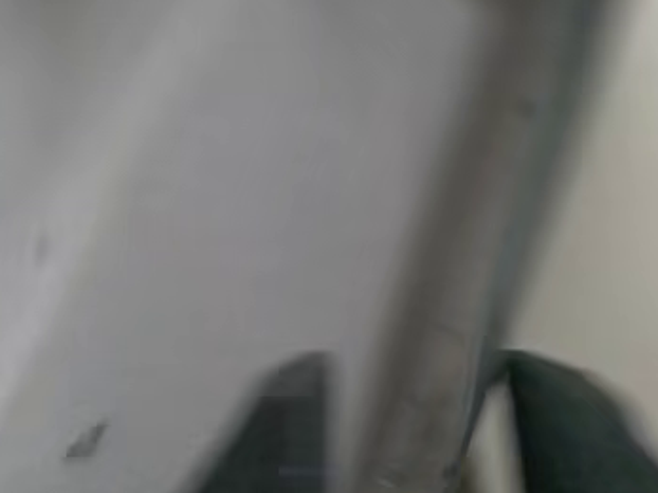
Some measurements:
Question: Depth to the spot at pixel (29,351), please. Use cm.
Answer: 12.5 cm

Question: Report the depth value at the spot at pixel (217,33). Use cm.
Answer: 15.2 cm

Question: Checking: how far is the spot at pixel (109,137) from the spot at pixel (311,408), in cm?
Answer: 8.1 cm

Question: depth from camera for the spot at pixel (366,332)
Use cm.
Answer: 11.5 cm

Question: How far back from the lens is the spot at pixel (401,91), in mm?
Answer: 139 mm

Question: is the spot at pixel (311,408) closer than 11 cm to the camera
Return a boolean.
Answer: true

